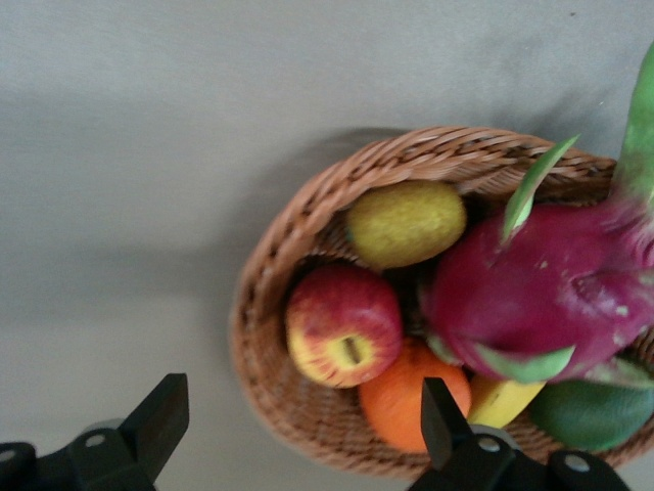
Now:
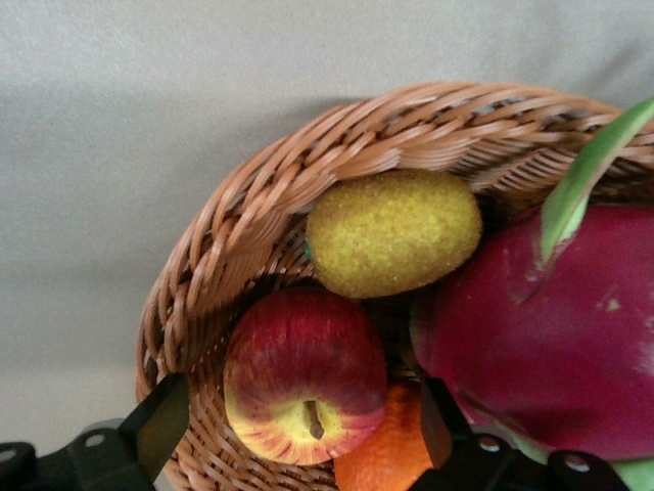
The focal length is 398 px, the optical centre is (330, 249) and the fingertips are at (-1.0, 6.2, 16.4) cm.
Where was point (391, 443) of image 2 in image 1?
[405, 373]
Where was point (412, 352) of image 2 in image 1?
[419, 307]
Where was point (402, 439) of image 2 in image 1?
[412, 370]
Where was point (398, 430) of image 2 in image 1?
[409, 364]
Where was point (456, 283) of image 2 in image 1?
[449, 257]
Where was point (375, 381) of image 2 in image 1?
[394, 324]
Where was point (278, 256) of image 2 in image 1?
[319, 242]
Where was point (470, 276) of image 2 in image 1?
[458, 252]
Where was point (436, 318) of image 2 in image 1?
[436, 281]
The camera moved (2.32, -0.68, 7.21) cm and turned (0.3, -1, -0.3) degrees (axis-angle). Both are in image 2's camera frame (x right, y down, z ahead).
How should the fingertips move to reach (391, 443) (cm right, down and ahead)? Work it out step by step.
In image 1: (405, 373)
Lens distortion: small
Corrected for the turn = (405, 373) rotated by (-0.3, 1, 0.3) degrees = (412, 376)
Shift in y = 376 - 443 = -67 px
Pixels from centre = 376 - 249 = 127 px
Depth = (focal length * move down - pixels from centre * move ahead) / shift = (398 * (-0.68) - 127 * 7.21) / (-67) = (-270.64 - 915.67) / (-67) = -1186.31 / (-67) = 17.7 cm
Right of the camera = (x - centre x) * depth / focal length = (391 - 330) * 17.7 / 398 = 2.7 cm
Down from the camera = (y - centre y) * depth / focal length = (443 - 249) * 17.7 / 398 = 8.6 cm
Offset = (right, down, depth) - fingertips = (2.7, 8.6, 17.7) - (-1.0, 6.2, 16.4) = (3.7, 2.4, 1.3) cm
Is that point where the fingertips would close? no
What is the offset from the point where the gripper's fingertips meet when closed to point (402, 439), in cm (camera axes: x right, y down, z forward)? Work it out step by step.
In image 1: (412, 370)
Lens distortion: small
Corrected for the turn = (412, 370) rotated by (-0.3, 1, 0.3) degrees = (419, 373)
Shift in y = 373 - 439 = -66 px
Pixels from centre = 373 - 249 = 124 px
Depth = (focal length * move down - pixels from centre * move ahead) / shift = (398 * (-0.68) - 124 * 7.21) / (-66) = (-270.64 - 894.04) / (-66) = -1164.68 / (-66) = 17.6 cm
Right of the camera = (x - centre x) * depth / focal length = (402 - 330) * 17.6 / 398 = 3.2 cm
Down from the camera = (y - centre y) * depth / focal length = (439 - 249) * 17.6 / 398 = 8.4 cm
Offset = (right, down, depth) - fingertips = (3.2, 8.4, 17.6) - (-1.0, 6.2, 16.4) = (4.2, 2.2, 1.2) cm
Is that point where the fingertips would close? no
